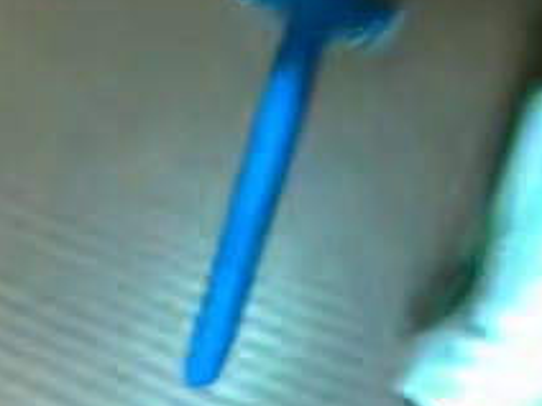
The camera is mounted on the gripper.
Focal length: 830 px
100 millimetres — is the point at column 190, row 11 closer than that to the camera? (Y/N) N
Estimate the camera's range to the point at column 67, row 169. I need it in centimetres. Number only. 23.6
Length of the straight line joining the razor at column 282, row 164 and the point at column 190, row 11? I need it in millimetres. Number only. 48
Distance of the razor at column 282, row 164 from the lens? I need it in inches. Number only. 8.8
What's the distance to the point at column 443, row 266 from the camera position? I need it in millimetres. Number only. 227
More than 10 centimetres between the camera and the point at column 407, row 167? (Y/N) Y
